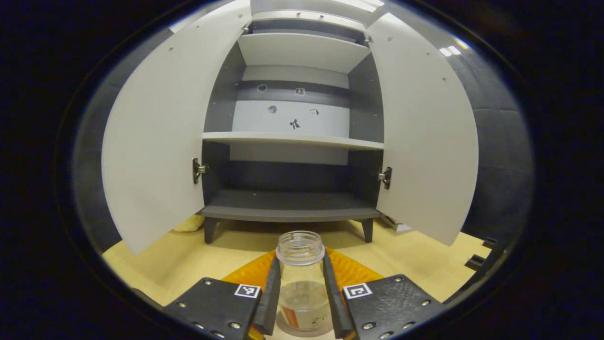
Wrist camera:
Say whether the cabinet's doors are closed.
No, they are open
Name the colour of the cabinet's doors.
White
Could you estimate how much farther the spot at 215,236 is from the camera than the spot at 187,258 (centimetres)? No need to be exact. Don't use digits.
fourteen centimetres
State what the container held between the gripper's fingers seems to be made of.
Clear plastic or glass
